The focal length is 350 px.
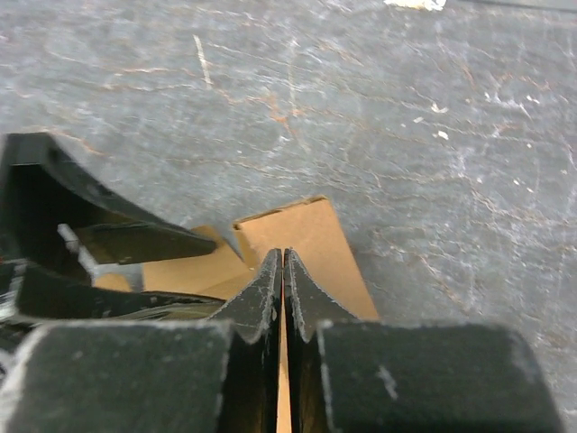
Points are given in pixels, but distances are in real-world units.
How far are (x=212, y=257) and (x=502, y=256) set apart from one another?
0.21 meters

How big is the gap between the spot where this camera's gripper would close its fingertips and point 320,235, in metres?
0.04

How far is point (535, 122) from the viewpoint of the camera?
27.2 cm

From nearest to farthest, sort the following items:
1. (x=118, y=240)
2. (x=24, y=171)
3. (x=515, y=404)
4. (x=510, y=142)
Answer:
(x=515, y=404), (x=24, y=171), (x=118, y=240), (x=510, y=142)

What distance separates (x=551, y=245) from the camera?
244mm

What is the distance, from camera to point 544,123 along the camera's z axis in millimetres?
271

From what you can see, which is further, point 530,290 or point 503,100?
point 503,100

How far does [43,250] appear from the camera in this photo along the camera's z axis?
165mm

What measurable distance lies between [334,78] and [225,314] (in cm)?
27.7

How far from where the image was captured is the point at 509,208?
25.6cm

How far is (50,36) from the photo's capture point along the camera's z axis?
0.38 m

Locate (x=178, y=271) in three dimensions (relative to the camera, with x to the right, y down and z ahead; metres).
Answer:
(-0.085, 0.042, 0.274)

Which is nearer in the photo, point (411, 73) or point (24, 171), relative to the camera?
point (24, 171)

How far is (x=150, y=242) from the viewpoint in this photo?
216 mm

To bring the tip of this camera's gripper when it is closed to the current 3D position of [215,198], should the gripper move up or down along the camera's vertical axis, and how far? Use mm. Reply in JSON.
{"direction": "up", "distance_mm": 33}

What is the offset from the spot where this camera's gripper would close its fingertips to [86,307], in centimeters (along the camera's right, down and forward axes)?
(-8.4, 2.0, 0.0)

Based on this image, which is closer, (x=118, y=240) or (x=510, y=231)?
(x=118, y=240)

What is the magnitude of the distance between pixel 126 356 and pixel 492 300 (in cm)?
26.3

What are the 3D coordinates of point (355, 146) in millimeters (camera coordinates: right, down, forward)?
(56, -58, 289)

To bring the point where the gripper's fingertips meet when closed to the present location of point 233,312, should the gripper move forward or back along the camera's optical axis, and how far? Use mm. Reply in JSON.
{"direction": "back", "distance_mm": 65}

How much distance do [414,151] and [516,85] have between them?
10.1cm

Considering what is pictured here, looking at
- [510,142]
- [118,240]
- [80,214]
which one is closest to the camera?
[80,214]

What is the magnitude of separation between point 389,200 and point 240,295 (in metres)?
0.20

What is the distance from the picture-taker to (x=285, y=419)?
10.8 cm

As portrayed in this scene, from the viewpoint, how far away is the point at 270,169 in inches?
11.59

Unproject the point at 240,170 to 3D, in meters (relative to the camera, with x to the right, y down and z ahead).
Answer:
(-0.039, -0.039, 0.298)

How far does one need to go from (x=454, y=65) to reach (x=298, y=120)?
5.53 inches
